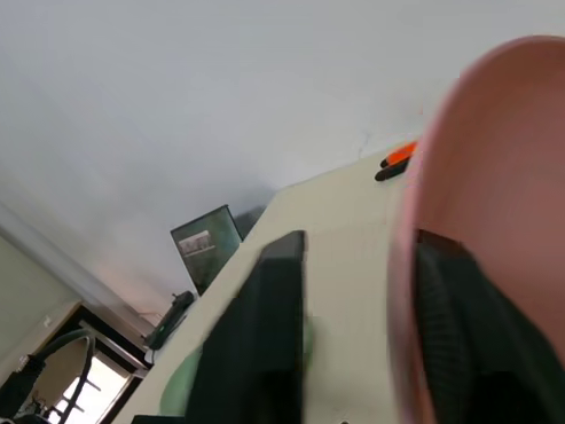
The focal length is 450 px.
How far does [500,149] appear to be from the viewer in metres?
0.14

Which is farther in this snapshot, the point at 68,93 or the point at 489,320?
the point at 68,93

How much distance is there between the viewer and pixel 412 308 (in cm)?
8.4

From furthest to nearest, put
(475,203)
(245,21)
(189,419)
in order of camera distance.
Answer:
(245,21), (475,203), (189,419)

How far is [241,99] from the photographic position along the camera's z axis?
32.80 inches

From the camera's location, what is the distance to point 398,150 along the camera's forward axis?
66.0 cm

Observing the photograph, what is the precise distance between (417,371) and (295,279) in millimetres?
28

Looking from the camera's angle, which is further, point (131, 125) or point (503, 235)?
point (131, 125)

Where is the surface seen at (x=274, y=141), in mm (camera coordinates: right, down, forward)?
(-14, -135, 870)

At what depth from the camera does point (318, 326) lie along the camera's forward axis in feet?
1.66

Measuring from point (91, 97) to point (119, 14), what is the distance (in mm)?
303

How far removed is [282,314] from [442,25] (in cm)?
57.6

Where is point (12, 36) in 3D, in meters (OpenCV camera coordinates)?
(-0.626, -0.408, 1.069)

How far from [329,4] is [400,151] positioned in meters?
0.23

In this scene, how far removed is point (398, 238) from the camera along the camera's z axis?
0.295 ft

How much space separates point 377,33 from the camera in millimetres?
608

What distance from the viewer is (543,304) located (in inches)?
5.39

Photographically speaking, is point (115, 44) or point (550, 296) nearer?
point (550, 296)

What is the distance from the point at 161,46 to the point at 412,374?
86.8cm

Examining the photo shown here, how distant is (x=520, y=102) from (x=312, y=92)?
62.2 centimetres

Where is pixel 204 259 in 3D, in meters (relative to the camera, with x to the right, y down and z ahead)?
(-0.199, 0.123, 1.182)

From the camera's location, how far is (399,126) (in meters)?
0.70

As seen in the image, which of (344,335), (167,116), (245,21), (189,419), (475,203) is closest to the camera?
(189,419)
